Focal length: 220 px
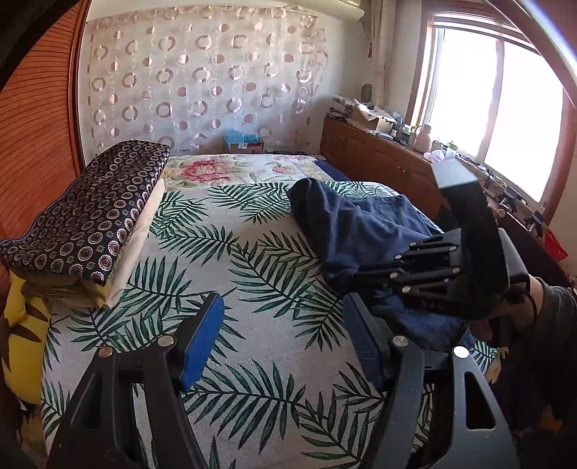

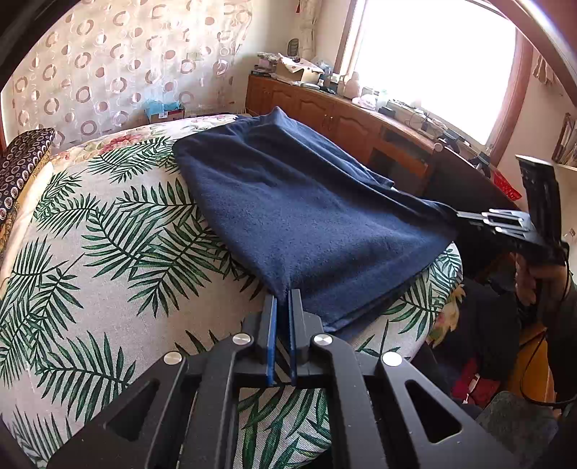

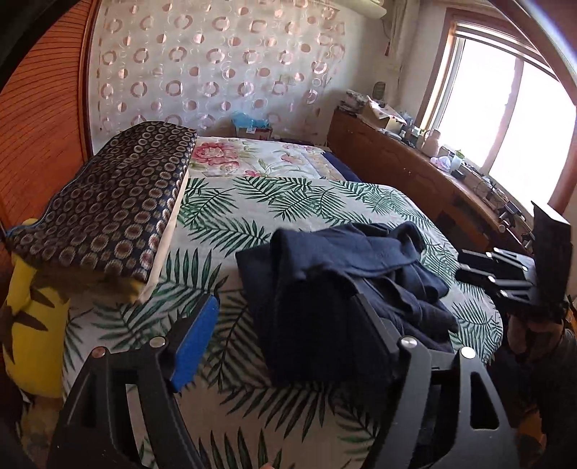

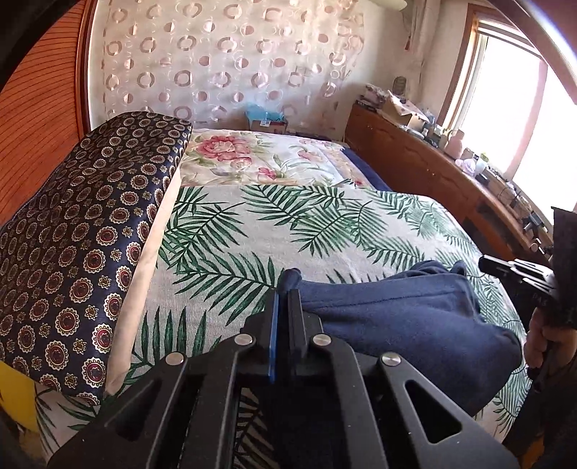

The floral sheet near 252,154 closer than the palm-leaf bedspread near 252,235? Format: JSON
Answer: {"value": false}
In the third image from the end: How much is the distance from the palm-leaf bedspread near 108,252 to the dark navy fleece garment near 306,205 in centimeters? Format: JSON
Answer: {"value_cm": 18.7}
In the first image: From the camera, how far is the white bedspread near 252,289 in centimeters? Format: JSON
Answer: {"value_cm": 22.9}
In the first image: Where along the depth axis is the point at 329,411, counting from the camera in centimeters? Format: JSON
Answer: {"value_cm": 13.8}
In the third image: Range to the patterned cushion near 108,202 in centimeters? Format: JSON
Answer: {"value_cm": 17.4}
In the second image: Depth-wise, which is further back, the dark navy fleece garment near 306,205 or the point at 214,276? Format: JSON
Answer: {"value": "dark navy fleece garment near 306,205"}
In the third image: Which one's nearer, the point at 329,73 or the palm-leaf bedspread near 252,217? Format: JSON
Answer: {"value": "palm-leaf bedspread near 252,217"}
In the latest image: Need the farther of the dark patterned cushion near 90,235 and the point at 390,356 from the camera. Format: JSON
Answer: {"value": "dark patterned cushion near 90,235"}
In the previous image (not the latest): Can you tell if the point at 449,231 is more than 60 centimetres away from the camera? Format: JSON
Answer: {"value": true}
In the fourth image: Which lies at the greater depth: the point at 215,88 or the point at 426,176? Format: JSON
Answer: {"value": "point at 215,88"}
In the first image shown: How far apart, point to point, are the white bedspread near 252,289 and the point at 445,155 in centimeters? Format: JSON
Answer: {"value_cm": 176.9}
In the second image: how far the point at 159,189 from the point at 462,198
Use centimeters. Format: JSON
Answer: {"value_cm": 84.2}
